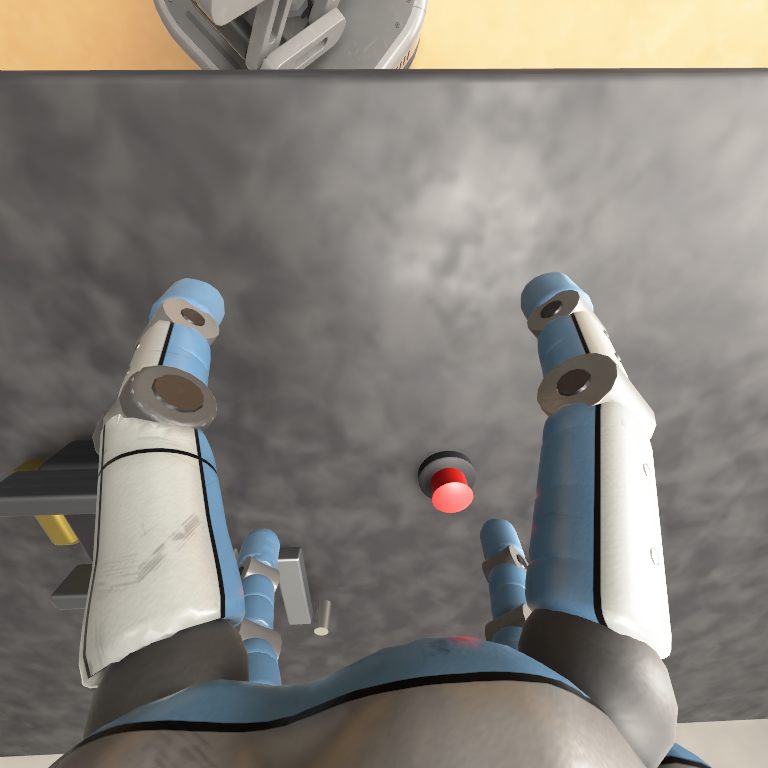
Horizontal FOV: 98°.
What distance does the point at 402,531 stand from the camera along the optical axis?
39.2 cm

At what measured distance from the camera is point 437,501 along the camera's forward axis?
32.2cm

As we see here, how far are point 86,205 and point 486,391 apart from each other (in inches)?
13.47

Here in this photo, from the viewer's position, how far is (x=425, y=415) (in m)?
0.322

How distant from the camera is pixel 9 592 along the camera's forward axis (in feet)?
1.374

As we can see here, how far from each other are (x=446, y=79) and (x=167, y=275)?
9.38 inches

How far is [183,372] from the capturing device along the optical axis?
6.5 cm

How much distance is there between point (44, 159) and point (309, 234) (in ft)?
0.582

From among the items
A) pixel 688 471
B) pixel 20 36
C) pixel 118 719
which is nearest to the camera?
pixel 118 719

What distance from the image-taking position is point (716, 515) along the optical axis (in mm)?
397

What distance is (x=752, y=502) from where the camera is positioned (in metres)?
0.389

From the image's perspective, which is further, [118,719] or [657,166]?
[657,166]

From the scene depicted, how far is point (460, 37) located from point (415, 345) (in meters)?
1.048

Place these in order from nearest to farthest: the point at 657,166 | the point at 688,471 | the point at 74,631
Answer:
the point at 657,166 < the point at 688,471 < the point at 74,631

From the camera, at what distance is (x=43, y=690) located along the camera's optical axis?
1.730 ft

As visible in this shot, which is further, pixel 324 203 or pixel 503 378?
pixel 503 378

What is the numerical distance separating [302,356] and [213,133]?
0.163m

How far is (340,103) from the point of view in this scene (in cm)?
21.4

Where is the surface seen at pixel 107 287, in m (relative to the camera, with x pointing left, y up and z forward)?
(0.216, 0.075, 0.260)

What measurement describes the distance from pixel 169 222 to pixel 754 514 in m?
0.676

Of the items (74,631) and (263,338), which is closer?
(263,338)

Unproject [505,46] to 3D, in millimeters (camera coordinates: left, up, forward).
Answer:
(-318, 883, 871)

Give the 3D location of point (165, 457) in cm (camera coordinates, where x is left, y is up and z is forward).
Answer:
(3.3, -1.1, 5.0)
